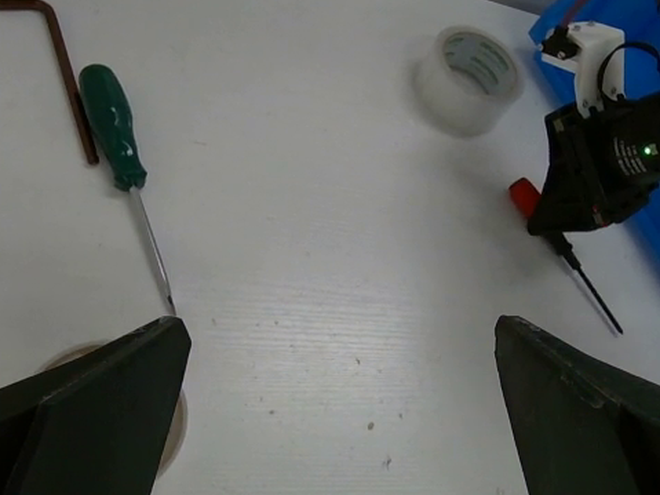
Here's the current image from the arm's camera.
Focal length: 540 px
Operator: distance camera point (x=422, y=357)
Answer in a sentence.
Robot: The camera is 405 millimeters from point (x=422, y=357).
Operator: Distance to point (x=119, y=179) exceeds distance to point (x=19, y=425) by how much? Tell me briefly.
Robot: Close to 305 millimeters.
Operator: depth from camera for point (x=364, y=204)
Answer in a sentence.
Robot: Point (x=364, y=204) sits about 451 millimeters away.
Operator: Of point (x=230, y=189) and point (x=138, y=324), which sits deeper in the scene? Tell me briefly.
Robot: point (x=230, y=189)
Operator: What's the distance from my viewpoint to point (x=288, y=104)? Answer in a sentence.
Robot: That's 474 millimeters.
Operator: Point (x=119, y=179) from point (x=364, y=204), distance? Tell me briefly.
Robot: Roughly 188 millimeters.
